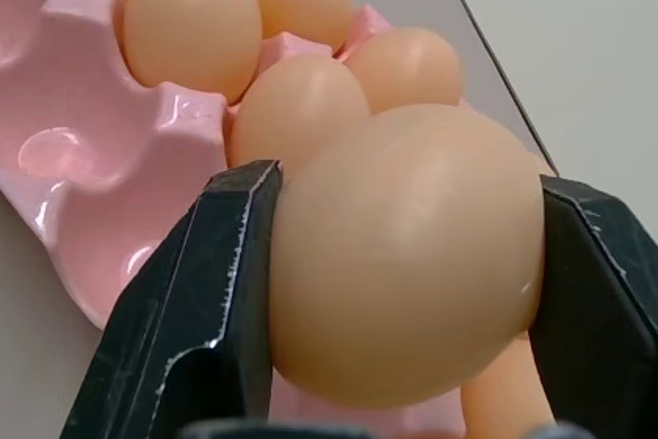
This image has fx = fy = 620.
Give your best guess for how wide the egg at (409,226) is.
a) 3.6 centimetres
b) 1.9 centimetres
a) 3.6 centimetres
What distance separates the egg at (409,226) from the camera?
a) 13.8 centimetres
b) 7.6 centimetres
b) 7.6 centimetres
